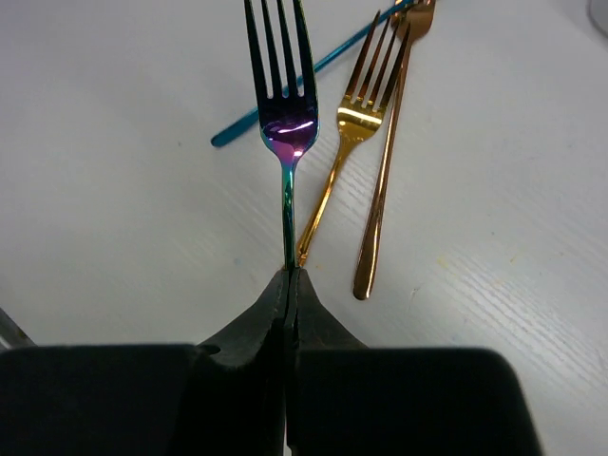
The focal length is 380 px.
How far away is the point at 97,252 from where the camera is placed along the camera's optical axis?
0.768ft

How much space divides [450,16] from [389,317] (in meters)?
0.18

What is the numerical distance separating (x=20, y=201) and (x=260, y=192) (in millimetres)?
161

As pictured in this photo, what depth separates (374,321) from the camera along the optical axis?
0.21 metres

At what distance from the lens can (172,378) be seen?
0.03 metres

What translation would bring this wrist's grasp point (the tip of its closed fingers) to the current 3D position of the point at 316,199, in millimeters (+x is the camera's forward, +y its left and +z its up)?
(71, -12, 37)

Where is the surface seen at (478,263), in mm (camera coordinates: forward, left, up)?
(207, -96, -18)

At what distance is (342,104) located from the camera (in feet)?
0.71

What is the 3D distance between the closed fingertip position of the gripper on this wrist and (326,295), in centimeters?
7.1

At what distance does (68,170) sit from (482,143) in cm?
25.4

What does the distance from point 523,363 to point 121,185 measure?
0.26 meters

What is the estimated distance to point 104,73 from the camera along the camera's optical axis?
24.0 centimetres

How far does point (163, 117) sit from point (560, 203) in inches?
9.32

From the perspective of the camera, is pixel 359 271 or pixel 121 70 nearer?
pixel 359 271

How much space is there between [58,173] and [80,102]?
48 millimetres

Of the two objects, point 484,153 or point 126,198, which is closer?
point 484,153

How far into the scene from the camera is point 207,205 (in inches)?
8.93

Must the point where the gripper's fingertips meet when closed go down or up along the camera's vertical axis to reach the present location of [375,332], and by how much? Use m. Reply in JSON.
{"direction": "down", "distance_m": 0.038}

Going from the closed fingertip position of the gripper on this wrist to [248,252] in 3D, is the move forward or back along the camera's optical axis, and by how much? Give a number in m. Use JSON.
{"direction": "forward", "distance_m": 0.073}

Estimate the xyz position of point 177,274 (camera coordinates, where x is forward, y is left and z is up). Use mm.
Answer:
(227, 78, -26)

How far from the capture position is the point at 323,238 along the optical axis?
218mm

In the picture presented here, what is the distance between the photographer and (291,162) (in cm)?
14.3

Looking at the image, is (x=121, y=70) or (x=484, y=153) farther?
(x=121, y=70)

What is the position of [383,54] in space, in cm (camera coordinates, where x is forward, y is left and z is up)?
(21.9, -4.5, 10.3)

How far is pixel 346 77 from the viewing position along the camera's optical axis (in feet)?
0.73
